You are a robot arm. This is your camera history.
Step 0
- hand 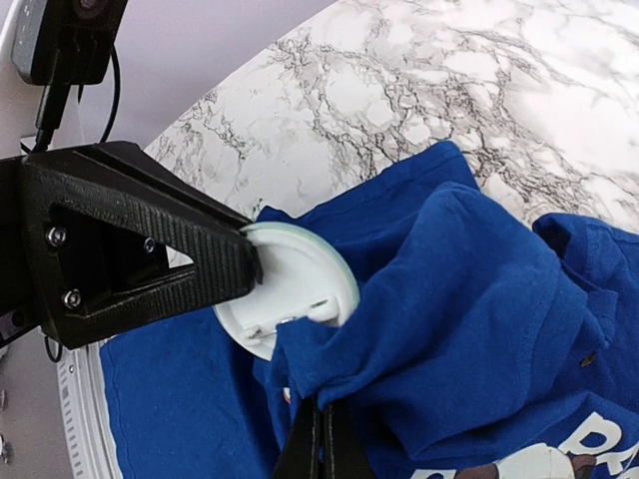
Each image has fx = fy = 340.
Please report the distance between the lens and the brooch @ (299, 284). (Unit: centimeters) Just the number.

8.7

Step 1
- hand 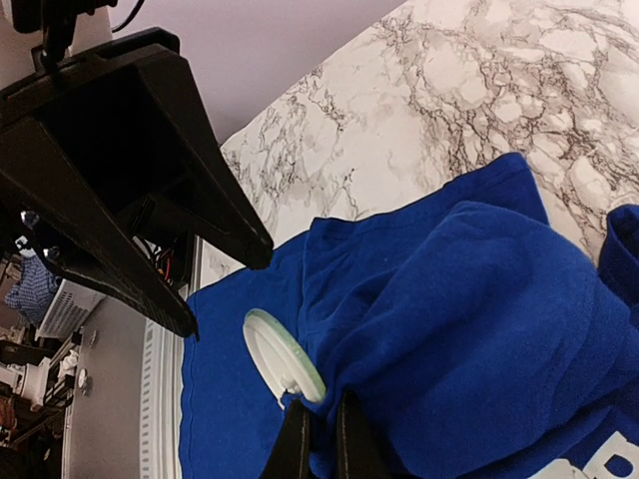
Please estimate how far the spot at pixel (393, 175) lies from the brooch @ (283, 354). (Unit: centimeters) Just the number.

21.2

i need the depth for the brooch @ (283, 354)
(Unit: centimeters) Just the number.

9.2

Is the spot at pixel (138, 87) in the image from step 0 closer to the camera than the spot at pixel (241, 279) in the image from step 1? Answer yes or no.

no

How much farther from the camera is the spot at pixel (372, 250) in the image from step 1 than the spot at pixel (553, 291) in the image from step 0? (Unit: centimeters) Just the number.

13.4

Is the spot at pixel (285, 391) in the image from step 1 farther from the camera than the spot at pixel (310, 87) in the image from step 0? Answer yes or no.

no

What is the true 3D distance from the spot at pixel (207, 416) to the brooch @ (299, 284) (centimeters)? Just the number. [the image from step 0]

20.1

